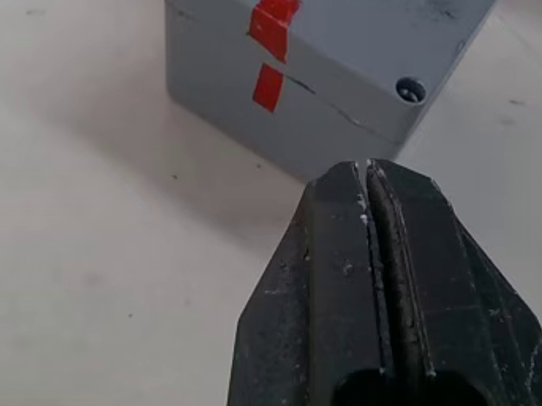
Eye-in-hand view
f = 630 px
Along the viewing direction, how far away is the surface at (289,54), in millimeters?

Measured from the camera, the surface at (289,54) is 152 mm away.

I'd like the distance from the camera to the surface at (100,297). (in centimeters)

Measured from the camera, the surface at (100,297) is 16.7 cm away.

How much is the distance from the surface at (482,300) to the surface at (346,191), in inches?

The segment joining the surface at (482,300) and the surface at (346,191) has a length of 0.9 in.

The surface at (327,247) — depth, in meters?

The camera sees the surface at (327,247) at a depth of 0.072 m.

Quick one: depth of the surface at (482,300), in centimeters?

From where the picture was taken, the surface at (482,300) is about 6.7 cm away.

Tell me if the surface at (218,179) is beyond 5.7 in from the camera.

Yep.

